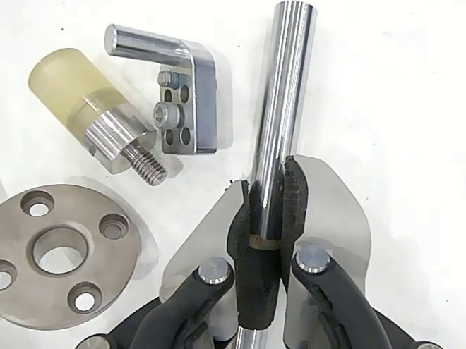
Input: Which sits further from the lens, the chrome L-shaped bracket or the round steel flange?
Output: round steel flange
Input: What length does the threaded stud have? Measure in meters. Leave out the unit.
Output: 0.062
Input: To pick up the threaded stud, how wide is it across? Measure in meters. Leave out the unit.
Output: 0.024
